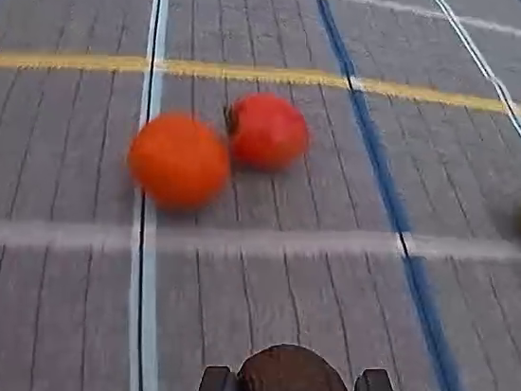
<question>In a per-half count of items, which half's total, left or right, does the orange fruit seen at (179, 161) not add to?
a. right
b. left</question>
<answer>a.</answer>
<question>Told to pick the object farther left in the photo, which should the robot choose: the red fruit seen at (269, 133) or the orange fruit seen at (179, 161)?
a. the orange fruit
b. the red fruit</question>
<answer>a.</answer>
